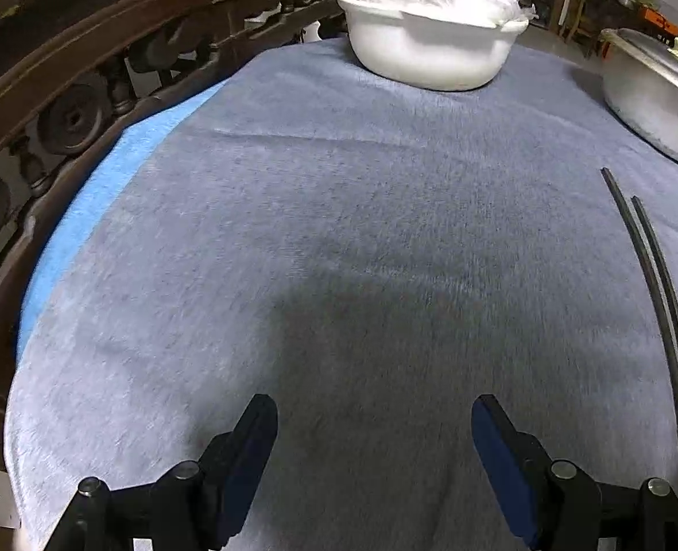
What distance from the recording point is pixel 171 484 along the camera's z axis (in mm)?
65

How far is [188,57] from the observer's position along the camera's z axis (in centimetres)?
30.4

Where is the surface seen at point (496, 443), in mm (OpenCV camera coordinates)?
(44, 46, 83)

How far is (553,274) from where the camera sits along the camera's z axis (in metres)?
0.172

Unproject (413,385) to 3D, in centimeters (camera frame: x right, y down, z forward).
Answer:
(3.1, 4.7, 14.3)

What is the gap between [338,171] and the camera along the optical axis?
0.222 m

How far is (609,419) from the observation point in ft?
0.404

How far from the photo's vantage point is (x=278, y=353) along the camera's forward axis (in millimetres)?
154

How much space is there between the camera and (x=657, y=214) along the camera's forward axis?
20.3 centimetres

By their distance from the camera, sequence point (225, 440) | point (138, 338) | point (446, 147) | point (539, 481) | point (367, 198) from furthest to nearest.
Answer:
point (446, 147)
point (367, 198)
point (138, 338)
point (225, 440)
point (539, 481)

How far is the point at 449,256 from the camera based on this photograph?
0.180 meters

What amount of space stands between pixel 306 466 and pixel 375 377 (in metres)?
0.048

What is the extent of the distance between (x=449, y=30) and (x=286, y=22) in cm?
31.0

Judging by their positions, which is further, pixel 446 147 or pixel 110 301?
pixel 446 147

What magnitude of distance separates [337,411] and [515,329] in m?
0.094

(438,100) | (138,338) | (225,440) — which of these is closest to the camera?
(225,440)

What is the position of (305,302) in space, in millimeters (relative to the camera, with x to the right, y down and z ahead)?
(-16, 13, 168)

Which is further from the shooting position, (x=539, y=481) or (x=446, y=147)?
(x=446, y=147)

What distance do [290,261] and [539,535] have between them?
16.1 centimetres

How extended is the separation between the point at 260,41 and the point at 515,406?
48.0 cm

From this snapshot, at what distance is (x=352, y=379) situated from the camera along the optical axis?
146mm

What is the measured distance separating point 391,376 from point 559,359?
3.35 inches

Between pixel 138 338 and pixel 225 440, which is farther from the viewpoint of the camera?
pixel 138 338
